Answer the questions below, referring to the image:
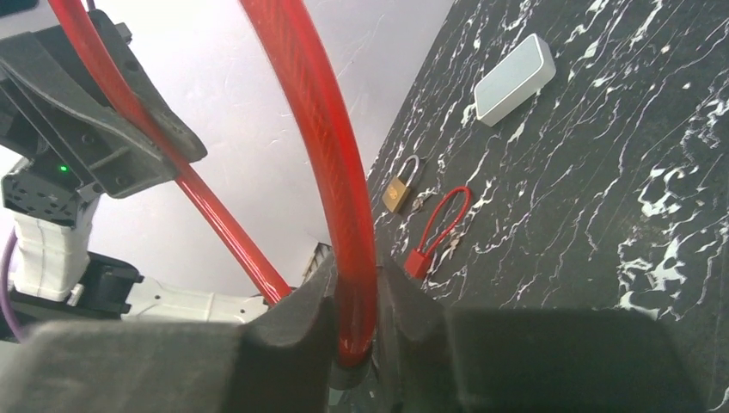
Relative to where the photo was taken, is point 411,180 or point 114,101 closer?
point 114,101

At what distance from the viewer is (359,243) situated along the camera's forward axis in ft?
0.34

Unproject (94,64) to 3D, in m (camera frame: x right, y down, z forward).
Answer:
(-0.136, -0.073, 0.185)

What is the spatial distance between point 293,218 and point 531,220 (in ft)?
1.98

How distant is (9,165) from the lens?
685 mm

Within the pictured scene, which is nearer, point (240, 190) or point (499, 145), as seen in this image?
point (499, 145)

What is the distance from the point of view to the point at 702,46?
0.29m

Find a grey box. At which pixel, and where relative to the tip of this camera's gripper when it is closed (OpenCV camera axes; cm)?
[514,79], offset (18.3, -17.8, 30.1)

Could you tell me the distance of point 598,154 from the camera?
0.34 m

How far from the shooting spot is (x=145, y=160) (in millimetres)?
200

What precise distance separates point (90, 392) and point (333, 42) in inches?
32.40

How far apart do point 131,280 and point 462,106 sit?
0.55m

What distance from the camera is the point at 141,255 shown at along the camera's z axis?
2.644 ft

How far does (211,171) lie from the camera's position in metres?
0.79

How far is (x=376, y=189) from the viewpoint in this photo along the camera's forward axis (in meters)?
0.75

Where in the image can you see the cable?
[320, 146]

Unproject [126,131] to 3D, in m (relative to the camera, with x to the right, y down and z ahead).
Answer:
(-0.125, -0.041, 0.194)

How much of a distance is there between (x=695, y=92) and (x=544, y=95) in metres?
0.16

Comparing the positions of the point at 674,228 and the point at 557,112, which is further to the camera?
the point at 557,112
